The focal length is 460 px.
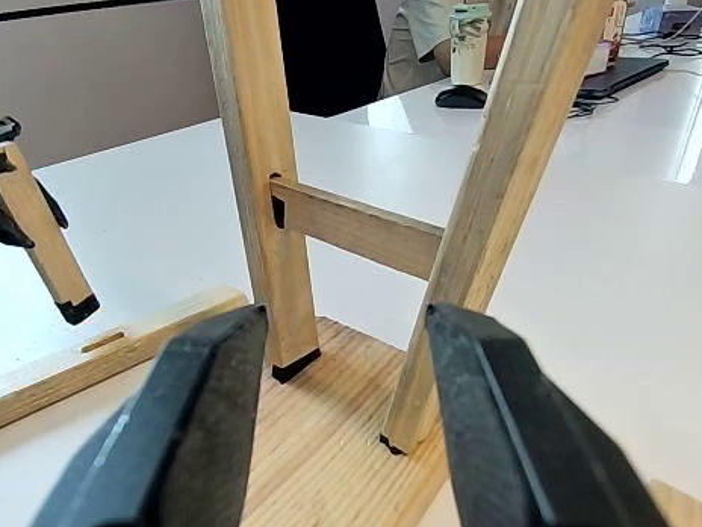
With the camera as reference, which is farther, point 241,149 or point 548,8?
point 241,149

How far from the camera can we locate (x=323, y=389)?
264 millimetres

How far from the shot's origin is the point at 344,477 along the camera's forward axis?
0.212 meters

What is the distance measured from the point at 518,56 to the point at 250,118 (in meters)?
0.136

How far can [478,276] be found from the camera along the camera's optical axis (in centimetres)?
17.0

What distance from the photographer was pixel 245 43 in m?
0.223

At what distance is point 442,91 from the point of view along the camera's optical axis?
889 mm

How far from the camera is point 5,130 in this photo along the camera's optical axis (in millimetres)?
319

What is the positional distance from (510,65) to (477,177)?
35 mm

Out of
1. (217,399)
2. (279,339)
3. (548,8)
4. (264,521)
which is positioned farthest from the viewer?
(279,339)

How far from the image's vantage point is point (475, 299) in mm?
180

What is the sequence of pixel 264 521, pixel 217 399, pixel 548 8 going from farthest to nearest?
1. pixel 264 521
2. pixel 548 8
3. pixel 217 399

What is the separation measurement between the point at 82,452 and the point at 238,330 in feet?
0.100

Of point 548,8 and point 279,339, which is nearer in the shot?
point 548,8

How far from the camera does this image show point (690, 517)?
188 mm

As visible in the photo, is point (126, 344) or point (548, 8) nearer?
point (548, 8)

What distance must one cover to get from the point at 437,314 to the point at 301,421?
0.175m

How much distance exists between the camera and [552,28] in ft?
0.435

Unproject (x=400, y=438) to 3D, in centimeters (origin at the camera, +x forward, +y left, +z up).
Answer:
(21.7, -2.4, -8.4)

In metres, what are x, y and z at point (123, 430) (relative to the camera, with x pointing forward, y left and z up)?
(0.061, 0.030, -0.022)

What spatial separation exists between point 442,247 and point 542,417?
11.8 centimetres

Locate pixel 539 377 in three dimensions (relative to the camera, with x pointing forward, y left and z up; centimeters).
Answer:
(6.6, -2.8, -1.7)
